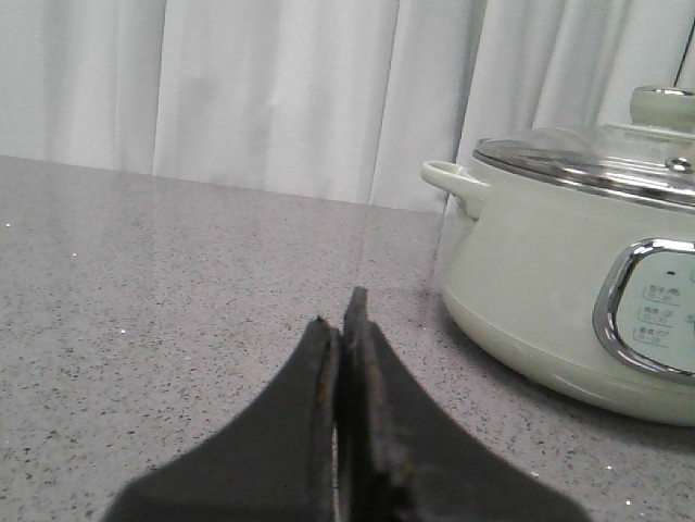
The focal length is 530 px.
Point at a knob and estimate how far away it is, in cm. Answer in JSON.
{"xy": [667, 108], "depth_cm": 34.9}
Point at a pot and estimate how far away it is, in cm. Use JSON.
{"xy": [568, 277], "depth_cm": 29.8}
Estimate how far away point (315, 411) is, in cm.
8.2
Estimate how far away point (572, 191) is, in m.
0.294
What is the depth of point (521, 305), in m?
0.318
